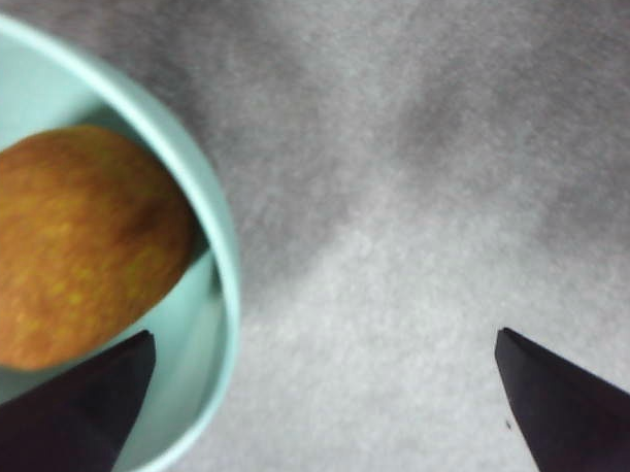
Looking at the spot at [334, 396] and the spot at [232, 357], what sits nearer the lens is the spot at [232, 357].
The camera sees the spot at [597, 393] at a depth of 8.6 cm.
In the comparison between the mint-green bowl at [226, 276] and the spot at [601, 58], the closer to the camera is the mint-green bowl at [226, 276].
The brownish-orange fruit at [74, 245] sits 10.8 cm from the camera.
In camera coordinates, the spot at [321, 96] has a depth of 13.8 cm.
